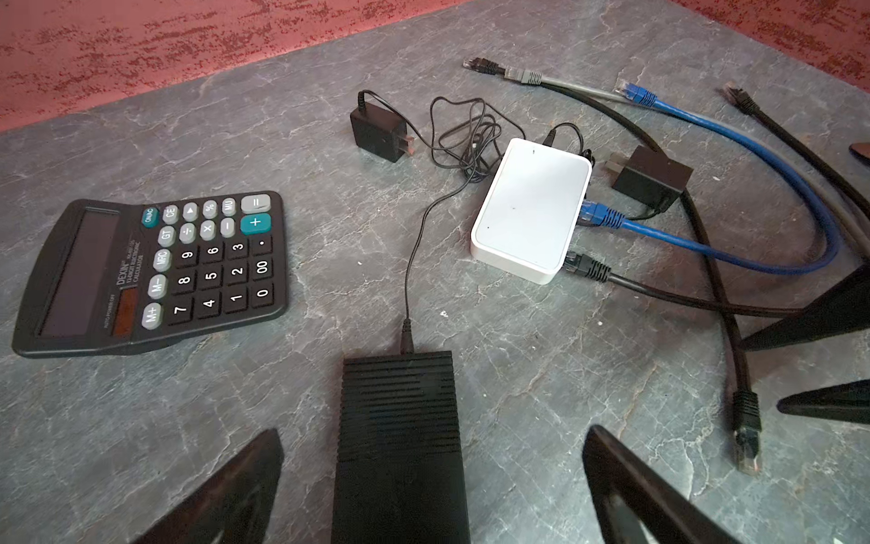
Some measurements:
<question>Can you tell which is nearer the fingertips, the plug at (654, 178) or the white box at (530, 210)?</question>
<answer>white box</answer>
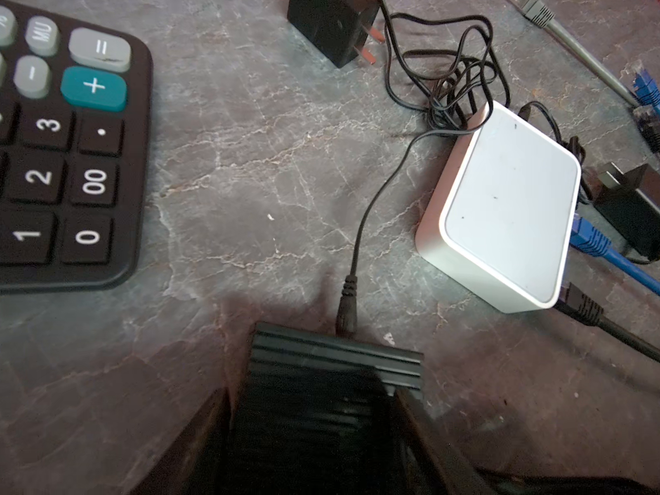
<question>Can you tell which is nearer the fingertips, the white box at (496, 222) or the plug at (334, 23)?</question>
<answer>white box</answer>
